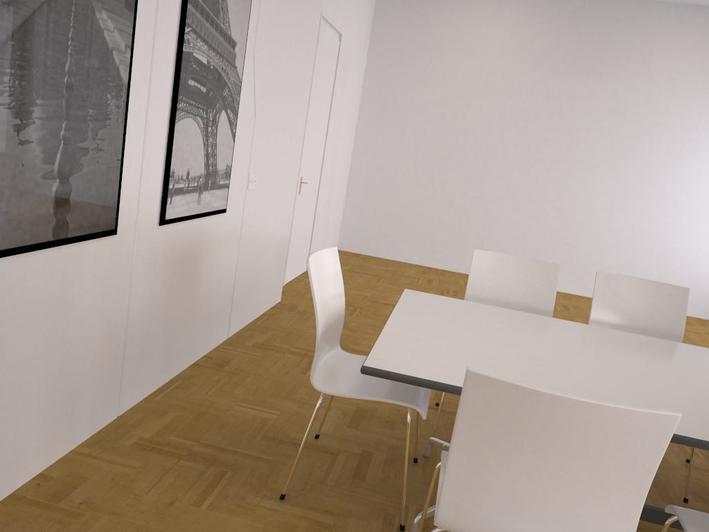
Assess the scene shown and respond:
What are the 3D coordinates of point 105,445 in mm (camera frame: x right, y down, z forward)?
(-1041, 805, 2567)

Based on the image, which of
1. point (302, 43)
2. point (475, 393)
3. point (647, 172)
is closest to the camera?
point (475, 393)

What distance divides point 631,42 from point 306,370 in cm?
575

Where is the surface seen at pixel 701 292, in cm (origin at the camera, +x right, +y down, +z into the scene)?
(414, 47, 731)

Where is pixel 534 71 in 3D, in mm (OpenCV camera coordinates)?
(2148, -2168, 7311)

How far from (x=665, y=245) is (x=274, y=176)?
5.19 meters

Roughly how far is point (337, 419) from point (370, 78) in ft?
17.9

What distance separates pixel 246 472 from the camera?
2535 millimetres

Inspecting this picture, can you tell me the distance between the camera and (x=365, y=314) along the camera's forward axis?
5.20 metres

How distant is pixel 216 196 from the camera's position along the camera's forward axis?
341 cm

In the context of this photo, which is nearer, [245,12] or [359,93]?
[245,12]

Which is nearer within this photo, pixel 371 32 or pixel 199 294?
pixel 199 294

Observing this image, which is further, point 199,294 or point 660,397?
point 199,294

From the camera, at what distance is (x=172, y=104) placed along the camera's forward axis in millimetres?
2761

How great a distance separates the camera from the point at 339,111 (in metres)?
6.75

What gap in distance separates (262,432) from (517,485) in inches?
64.9

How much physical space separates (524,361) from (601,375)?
272 millimetres

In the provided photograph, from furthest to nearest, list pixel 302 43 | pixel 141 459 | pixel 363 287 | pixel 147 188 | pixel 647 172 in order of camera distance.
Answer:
pixel 647 172, pixel 363 287, pixel 302 43, pixel 147 188, pixel 141 459

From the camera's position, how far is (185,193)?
303 centimetres

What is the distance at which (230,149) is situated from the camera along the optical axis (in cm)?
348

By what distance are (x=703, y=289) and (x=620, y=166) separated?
176 cm

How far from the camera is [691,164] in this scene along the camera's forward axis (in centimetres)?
713

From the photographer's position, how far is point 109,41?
7.27ft
